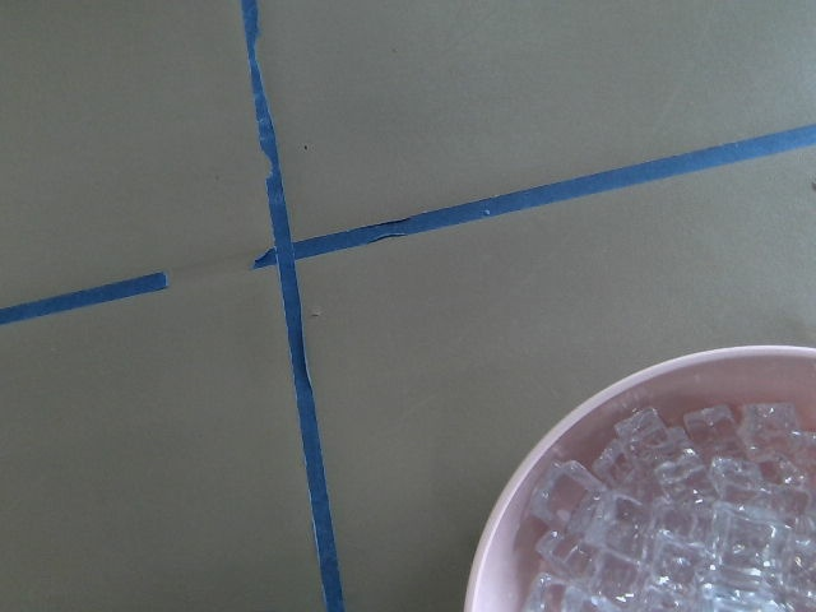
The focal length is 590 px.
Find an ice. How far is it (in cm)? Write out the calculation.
Position in the image: (568, 483)
Endpoints: (536, 517), (584, 469)
Span in pixels = √((584 - 536)² + (517 - 469)²) = 68 px
Actual span ≈ 2.9 cm
Depth = focal length · actual span / span in pixels = 590 · 2.9 / 68 = 25.2 cm
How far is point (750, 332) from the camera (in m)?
0.288
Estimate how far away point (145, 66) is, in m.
0.360
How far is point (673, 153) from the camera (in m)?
0.304
